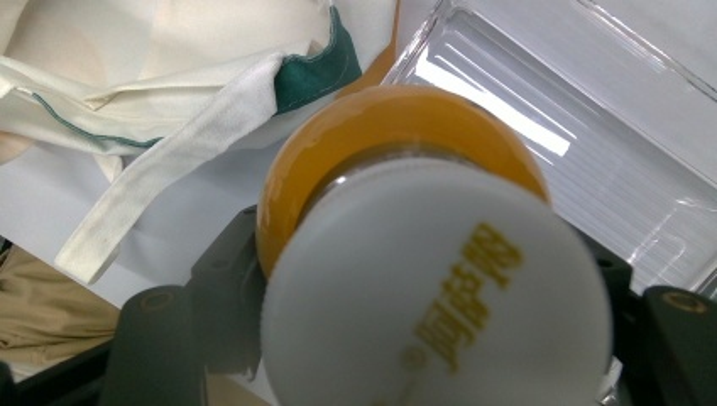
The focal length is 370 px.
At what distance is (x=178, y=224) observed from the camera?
292 millimetres

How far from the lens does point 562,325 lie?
0.060 m

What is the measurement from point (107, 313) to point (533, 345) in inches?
18.78

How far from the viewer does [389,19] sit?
0.188 m

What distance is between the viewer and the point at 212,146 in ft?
0.597

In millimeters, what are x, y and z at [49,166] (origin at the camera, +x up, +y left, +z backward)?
(29, 249, -295)

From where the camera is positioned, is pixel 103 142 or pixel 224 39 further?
pixel 224 39

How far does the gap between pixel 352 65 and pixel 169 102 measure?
11.5cm

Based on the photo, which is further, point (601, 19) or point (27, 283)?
point (27, 283)

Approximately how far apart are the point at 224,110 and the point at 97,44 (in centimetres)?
18.2

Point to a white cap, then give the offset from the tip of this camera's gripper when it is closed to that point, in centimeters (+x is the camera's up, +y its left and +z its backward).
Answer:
(423, 254), offset (-0.2, -0.2, 5.3)

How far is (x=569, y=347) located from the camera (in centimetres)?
6.1

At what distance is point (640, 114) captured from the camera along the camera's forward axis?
0.807ft

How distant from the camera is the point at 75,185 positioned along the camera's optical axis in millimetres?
295

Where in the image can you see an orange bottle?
(398, 148)

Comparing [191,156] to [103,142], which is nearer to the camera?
[191,156]

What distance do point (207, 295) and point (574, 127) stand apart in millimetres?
261

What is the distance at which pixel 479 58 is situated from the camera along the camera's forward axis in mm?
249

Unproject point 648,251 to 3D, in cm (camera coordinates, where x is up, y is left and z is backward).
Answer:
(-3.5, -21.1, -26.4)
